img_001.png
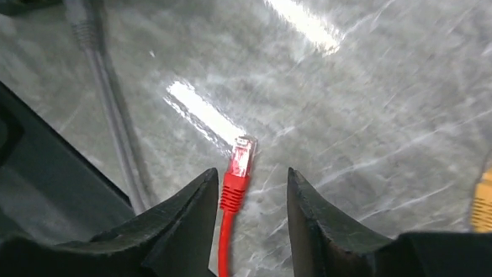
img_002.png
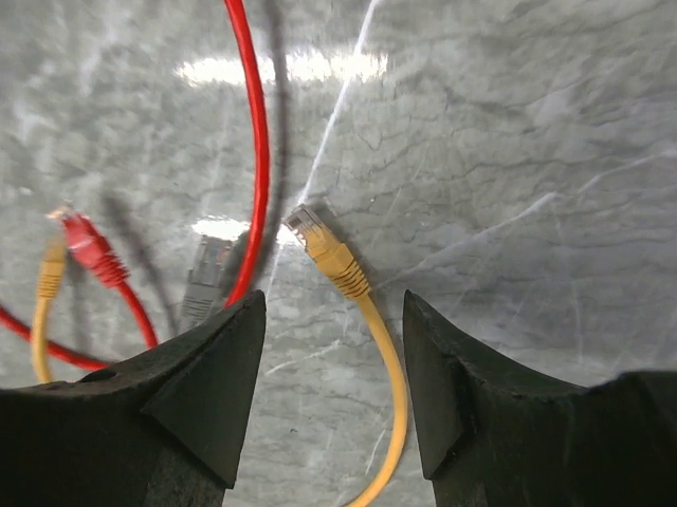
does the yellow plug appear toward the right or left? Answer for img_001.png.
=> right
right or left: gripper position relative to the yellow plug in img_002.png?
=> right
